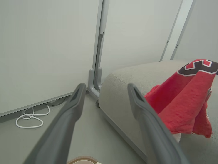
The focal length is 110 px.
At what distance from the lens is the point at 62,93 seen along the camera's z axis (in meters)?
0.752

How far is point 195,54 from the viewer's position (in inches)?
47.20

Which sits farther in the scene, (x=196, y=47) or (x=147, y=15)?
(x=196, y=47)

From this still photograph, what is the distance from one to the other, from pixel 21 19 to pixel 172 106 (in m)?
0.621

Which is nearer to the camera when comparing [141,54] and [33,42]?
[33,42]

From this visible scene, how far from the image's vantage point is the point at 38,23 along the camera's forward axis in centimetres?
49.1

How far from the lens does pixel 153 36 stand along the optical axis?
3.763 feet

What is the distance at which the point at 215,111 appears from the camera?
0.363 metres

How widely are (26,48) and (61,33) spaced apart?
18.1 cm

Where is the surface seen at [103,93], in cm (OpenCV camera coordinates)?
(-2.8, 6.3, 60.5)

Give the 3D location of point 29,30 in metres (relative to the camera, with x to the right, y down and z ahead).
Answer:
(-0.355, -0.229, 0.483)

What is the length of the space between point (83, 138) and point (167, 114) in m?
0.530

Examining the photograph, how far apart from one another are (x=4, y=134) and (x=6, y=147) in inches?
3.47

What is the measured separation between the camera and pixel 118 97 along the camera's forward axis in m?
0.513

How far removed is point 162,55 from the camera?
1510mm

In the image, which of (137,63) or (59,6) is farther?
(137,63)
